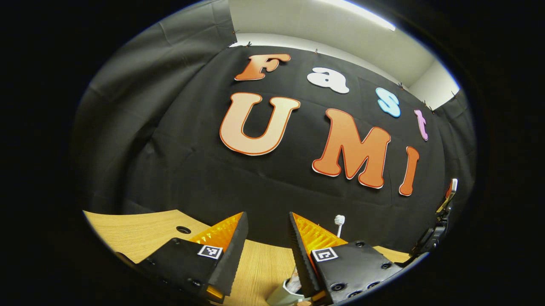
dist point (x=242, y=207) to point (x=353, y=92) in metres? Reply in plain English.

It comes to 0.875 metres.

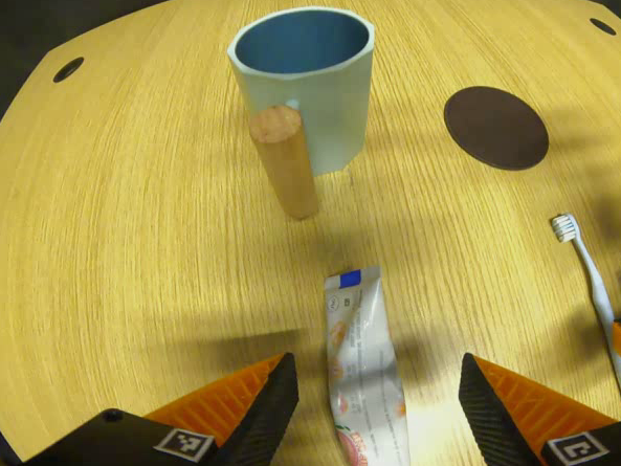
dist point (x=132, y=254) to the wooden desktop at (x=112, y=240) in metres? Reply in plain English.

It comes to 0.030 metres.

